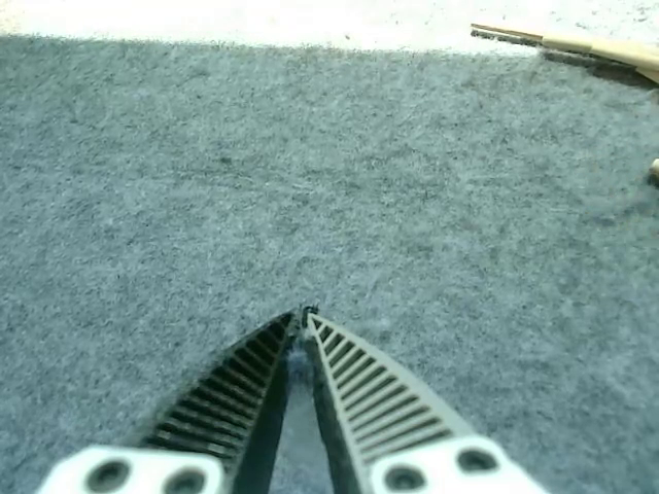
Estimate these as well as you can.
what is distance of the point at (x=258, y=107) to the camera
Answer in cm. Roughly 23.7 centimetres
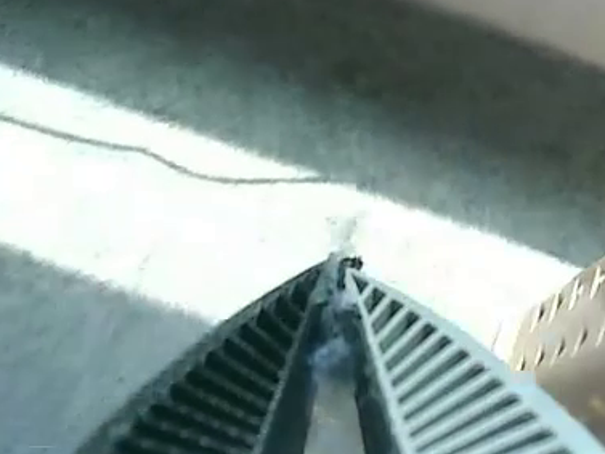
what is distance of the point at (x=100, y=63) to the camera
Answer in cm. Roughly 34.4 centimetres
